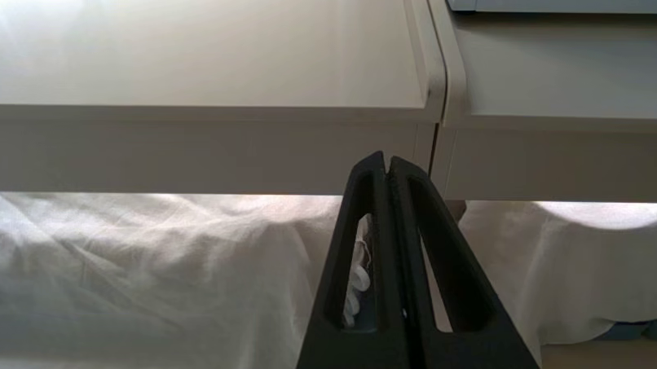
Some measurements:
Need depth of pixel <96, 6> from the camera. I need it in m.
0.561 meters

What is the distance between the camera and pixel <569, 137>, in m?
0.432 meters

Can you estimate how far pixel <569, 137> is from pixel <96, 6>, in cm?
47.6 centimeters

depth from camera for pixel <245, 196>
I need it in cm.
75.2 centimeters

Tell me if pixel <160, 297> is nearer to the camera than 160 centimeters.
yes

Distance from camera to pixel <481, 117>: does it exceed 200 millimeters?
yes

